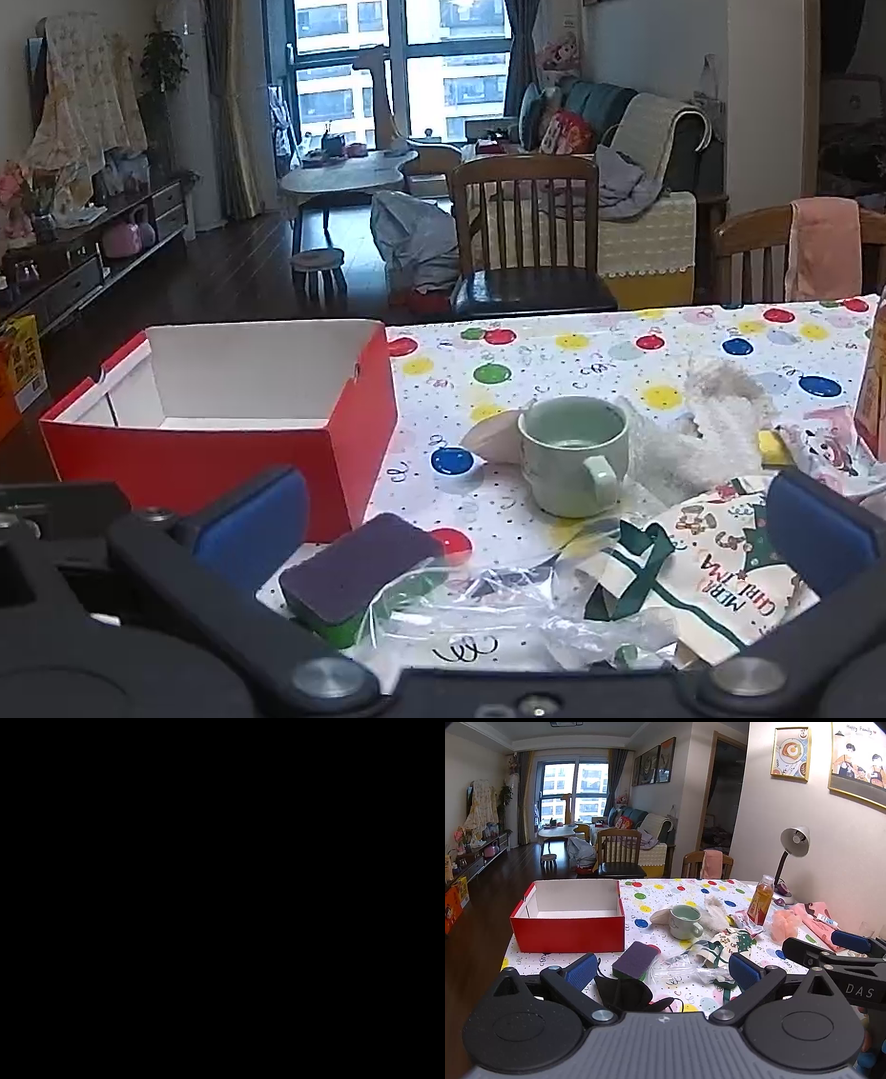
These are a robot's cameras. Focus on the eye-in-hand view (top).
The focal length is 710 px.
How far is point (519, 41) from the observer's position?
4.789 meters

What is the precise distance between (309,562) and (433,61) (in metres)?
5.136

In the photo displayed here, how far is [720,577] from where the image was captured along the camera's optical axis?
16.71 inches

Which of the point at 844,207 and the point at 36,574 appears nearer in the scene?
the point at 36,574

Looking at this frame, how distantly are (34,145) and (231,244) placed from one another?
1.594 m

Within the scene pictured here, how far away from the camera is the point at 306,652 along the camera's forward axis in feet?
0.229

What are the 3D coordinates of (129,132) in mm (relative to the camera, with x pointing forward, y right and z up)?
(4024, -2011, 1368)

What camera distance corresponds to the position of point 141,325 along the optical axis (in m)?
3.230

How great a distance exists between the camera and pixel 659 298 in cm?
224.4

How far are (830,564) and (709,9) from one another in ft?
8.347

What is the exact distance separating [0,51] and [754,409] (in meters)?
3.650

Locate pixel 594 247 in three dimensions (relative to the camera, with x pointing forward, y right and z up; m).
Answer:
(2.095, 0.454, 0.337)

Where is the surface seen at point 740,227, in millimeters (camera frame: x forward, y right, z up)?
(1246, 559, 247)

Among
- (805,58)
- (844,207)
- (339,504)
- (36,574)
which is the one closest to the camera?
(36,574)

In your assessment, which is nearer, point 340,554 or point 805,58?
point 340,554

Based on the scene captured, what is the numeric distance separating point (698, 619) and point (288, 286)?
3.335 m

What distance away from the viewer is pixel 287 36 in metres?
4.978

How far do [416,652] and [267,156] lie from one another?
17.084ft

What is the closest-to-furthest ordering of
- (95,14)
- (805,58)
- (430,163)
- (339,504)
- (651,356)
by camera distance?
(339,504) < (651,356) < (805,58) < (95,14) < (430,163)

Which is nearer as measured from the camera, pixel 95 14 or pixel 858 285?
pixel 858 285

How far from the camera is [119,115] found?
3.887 m

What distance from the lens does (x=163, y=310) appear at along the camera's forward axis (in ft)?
11.109

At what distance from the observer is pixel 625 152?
257.8 cm
